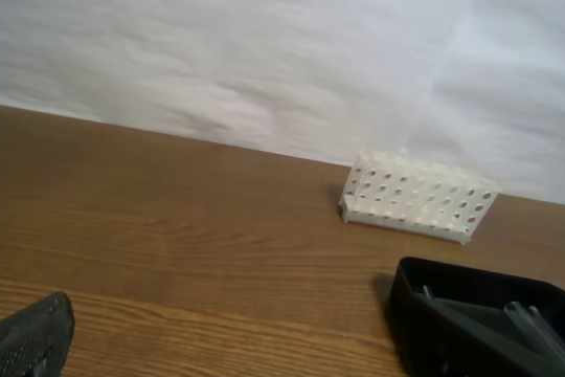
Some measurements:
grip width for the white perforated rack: 0.101 metres
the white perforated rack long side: 0.194 metres
